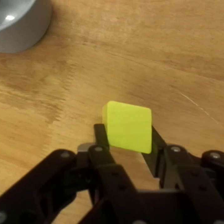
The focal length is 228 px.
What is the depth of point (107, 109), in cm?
14.8
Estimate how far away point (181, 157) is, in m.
0.118
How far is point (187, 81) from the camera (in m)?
0.194
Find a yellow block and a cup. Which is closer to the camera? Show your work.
Yellow block: pixel (129, 127), depth ≈ 14.5 cm
Cup: pixel (15, 39), depth ≈ 17.3 cm
Comparison: 14.5 < 17.3
Answer: yellow block
